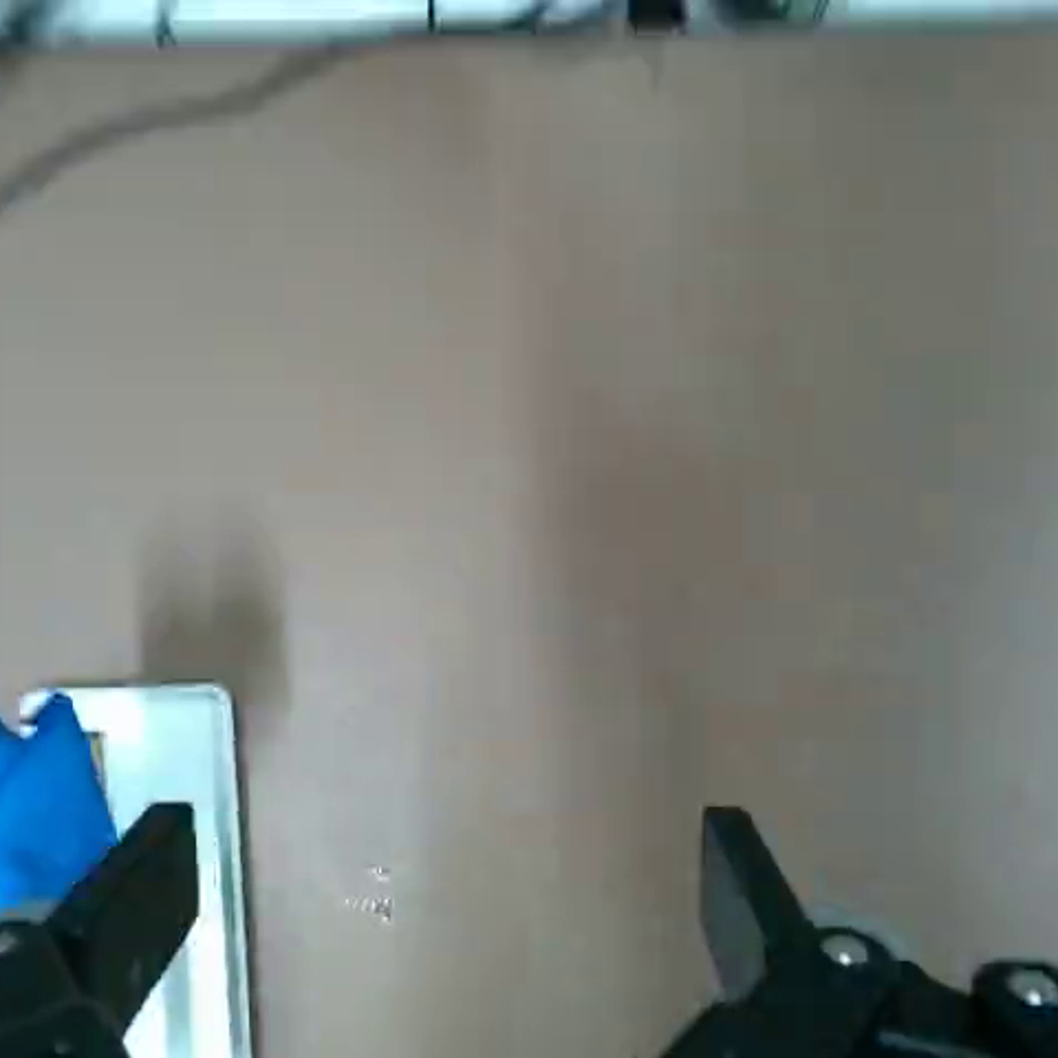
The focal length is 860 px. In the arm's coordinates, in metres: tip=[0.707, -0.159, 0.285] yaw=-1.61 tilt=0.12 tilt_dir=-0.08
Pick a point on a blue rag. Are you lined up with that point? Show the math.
Blue rag: at (3, 825)
Spot straight below the gripper: (490, 635)
Error right in the picture ≈ -0.162 m
Error up in the picture ≈ -0.047 m
Picture right, in the arm's axes = (cos(yaw), sin(yaw)) = (cos(-1.61), sin(-1.61)) = (-0.039, -0.999)
Picture up, in the arm's axes = (-sin(yaw), cos(yaw)) = (0.999, -0.039)
Move = error right · picture right + error up · picture up = -0.162 · (-0.039, -0.999) + (-0.047) · (0.999, -0.039) = (-0.041, 0.164) m
Target = tip + move = (0.707, -0.159) + (-0.041, 0.164) = (0.666, 0.005) m
Distance to move = √((-0.041)² + 0.164²) = 0.169 m
Lined up (within 0.02 m)? 0.169 ≥ 0.02, so no
